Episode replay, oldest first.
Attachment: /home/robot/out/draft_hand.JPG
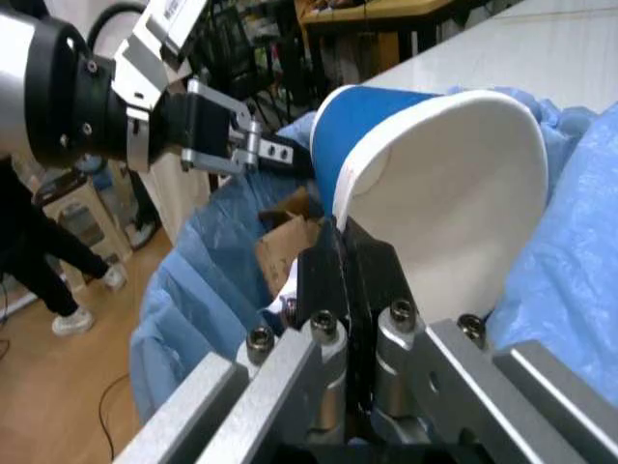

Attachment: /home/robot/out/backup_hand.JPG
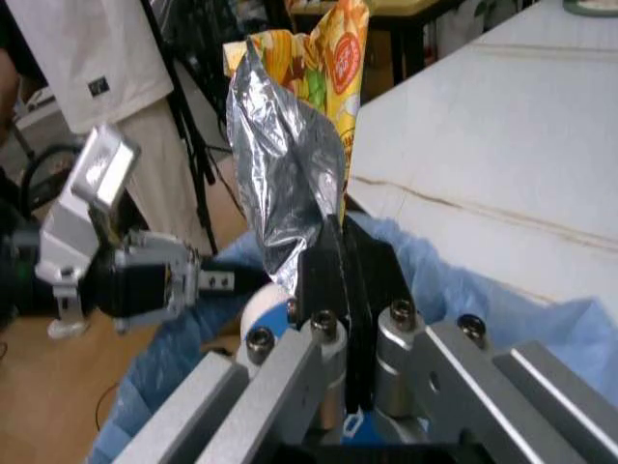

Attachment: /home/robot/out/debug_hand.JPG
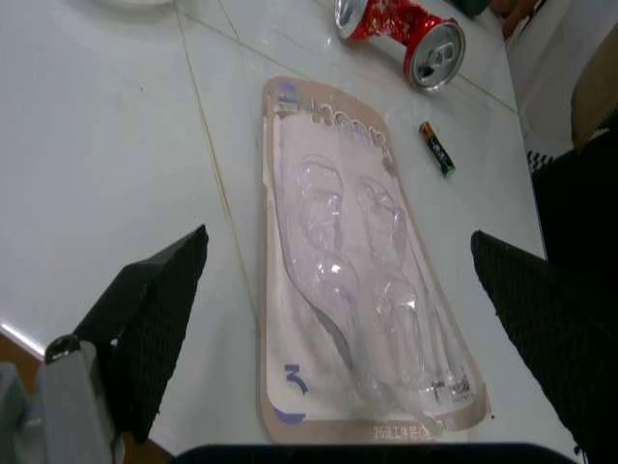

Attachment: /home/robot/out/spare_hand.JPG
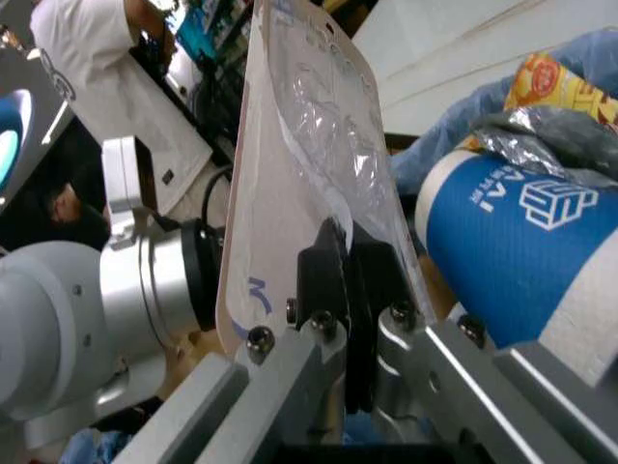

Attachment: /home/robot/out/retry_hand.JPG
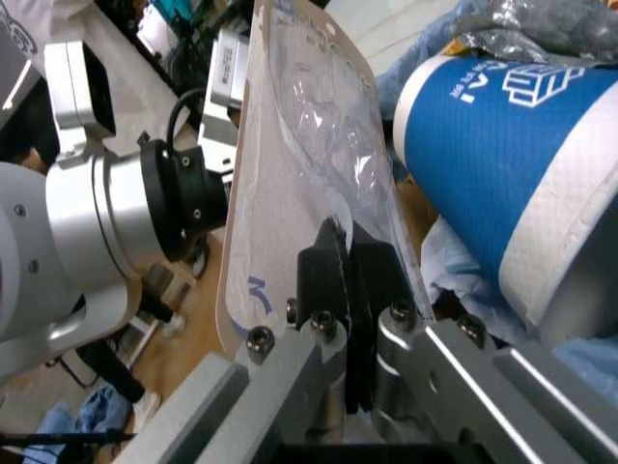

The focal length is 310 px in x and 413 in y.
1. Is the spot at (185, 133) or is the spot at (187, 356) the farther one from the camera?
The spot at (187, 356).
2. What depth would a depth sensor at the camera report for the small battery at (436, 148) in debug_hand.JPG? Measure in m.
0.28 m.
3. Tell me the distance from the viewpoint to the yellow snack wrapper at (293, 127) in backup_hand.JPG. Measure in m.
0.13 m.
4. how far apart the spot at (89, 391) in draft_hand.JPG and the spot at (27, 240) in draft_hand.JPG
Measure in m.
0.61 m.
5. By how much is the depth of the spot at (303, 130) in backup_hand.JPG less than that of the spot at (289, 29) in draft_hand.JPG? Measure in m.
1.91 m.
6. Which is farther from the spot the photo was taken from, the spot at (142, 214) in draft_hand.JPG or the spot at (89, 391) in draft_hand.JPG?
The spot at (142, 214) in draft_hand.JPG.
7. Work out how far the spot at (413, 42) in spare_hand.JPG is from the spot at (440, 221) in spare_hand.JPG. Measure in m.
0.54 m.
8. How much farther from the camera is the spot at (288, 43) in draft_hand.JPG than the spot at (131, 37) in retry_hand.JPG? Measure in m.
0.81 m.
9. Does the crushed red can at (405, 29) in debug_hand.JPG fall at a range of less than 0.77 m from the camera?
Yes.
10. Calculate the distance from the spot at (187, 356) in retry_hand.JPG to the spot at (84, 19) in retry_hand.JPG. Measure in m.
1.42 m.
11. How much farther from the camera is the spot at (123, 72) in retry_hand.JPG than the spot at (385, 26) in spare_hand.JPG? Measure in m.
0.35 m.
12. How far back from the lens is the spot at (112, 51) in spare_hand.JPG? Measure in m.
1.03 m.
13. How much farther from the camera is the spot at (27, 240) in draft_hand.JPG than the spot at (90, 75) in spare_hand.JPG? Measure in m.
0.39 m.
